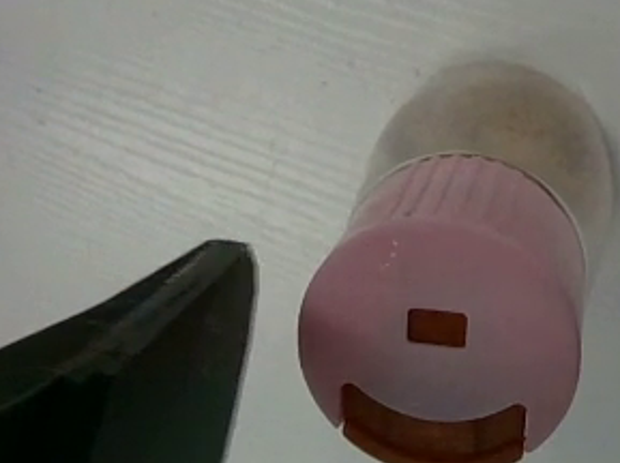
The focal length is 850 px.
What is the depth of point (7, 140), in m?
0.26
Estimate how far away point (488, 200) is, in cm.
13.6
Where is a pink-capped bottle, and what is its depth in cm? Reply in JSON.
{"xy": [438, 322], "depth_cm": 13.3}
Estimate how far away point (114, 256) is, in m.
0.26
